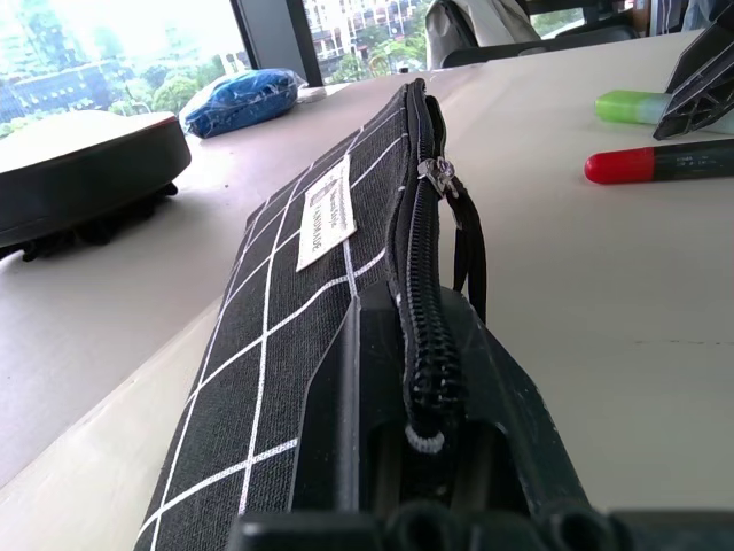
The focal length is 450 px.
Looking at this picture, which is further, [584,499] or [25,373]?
[25,373]

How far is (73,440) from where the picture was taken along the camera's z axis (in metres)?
0.181

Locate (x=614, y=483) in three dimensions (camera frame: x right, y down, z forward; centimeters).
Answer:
(6.5, 5.3, 11.8)

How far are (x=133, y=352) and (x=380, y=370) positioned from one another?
0.643ft

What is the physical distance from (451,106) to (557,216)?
27.6 centimetres

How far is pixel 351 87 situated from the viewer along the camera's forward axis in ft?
2.310

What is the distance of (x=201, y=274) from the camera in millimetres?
276

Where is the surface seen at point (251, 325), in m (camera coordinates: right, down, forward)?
(-0.037, 0.014, 0.148)

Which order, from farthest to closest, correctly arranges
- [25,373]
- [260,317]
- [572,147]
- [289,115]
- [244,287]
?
1. [289,115]
2. [572,147]
3. [25,373]
4. [244,287]
5. [260,317]

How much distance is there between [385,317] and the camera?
0.075 metres

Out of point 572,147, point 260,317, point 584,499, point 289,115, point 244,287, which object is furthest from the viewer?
point 289,115

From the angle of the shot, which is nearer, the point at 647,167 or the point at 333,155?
the point at 333,155

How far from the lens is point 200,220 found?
0.358m

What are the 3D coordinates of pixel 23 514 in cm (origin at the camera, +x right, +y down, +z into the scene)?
(-11.9, 8.1, 15.6)

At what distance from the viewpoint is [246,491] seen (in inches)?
3.97

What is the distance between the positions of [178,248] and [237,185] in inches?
4.43

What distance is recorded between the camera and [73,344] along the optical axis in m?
0.240

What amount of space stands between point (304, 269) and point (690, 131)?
0.859 feet

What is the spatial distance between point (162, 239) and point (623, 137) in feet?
1.099

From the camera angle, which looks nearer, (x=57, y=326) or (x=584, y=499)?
(x=584, y=499)

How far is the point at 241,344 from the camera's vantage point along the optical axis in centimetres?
14.5

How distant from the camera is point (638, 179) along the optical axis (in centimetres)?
23.8

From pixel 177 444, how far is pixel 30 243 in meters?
0.298
